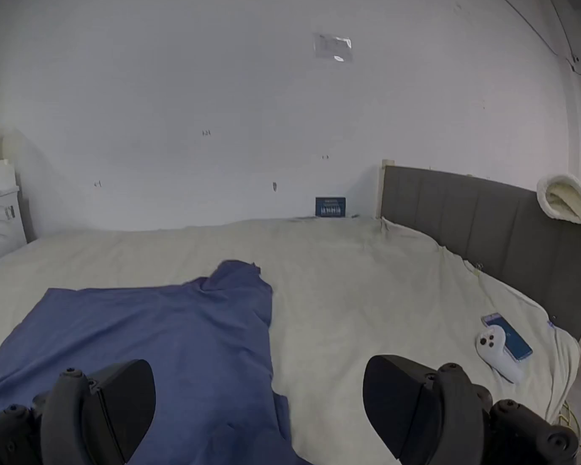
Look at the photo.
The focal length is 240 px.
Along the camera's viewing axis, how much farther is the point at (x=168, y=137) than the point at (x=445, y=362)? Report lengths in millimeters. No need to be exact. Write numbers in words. seven hundred six millimetres
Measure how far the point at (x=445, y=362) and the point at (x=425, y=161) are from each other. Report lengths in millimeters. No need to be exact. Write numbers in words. one thousand three hundred fifty-two millimetres
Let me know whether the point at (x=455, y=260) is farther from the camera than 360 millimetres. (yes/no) yes
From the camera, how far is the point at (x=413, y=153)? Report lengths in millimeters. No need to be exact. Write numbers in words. one thousand three hundred twenty-one millimetres
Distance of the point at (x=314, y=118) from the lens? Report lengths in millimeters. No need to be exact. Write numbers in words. one thousand one hundred sixty-five millimetres
